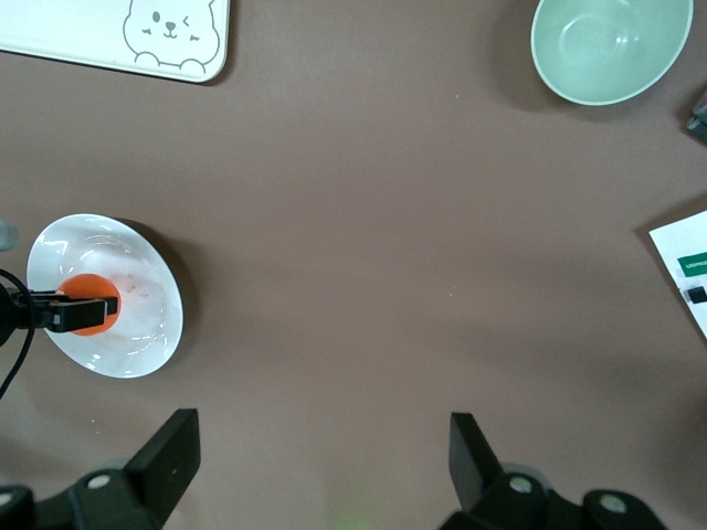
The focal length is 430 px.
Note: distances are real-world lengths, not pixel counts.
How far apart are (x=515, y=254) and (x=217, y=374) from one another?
1.367 feet

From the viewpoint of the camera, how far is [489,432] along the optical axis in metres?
0.53

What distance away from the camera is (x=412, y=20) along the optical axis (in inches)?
16.58

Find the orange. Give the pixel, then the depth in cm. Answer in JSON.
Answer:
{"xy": [91, 285], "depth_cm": 51.4}

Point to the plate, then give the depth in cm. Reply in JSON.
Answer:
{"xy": [144, 320], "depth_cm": 57.6}

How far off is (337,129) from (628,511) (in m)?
0.43

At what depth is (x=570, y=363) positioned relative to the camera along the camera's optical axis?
48.9 centimetres

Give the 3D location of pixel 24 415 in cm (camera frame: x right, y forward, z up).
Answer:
(-53.0, 67.7, -23.8)

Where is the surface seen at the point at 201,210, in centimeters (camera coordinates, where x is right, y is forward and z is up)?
(-18.9, 52.1, 6.9)

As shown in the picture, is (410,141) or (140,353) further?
(140,353)

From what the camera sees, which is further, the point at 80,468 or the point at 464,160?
the point at 80,468

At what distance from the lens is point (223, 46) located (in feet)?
1.50

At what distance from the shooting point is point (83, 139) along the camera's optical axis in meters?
0.52

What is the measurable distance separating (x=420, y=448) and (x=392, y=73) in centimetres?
45.7

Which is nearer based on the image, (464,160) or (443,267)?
(464,160)

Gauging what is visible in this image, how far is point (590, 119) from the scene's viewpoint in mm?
416

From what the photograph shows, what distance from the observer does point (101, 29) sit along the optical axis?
1.573 ft

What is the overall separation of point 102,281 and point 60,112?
0.703 feet

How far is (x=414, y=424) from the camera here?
1.803ft
